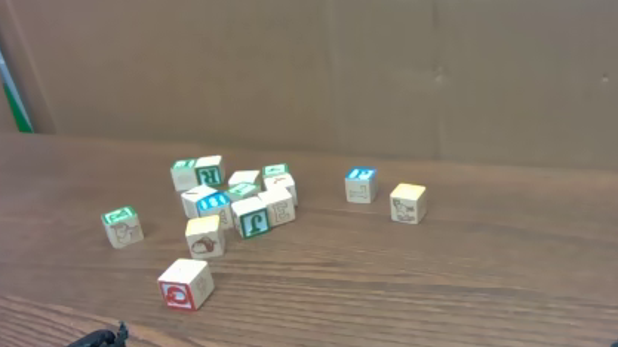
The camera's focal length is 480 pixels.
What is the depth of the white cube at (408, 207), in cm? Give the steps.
Actual size ≈ 4.0 cm
Endpoints: (408, 184), (408, 223)
Apparent size = 223 - 184 = 39 px
Distance = focal length · actual size / apparent size = 480 · 4.0 / 39 = 49.2 cm
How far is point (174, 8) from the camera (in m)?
0.71
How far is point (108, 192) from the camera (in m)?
0.64
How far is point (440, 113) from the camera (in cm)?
62.4
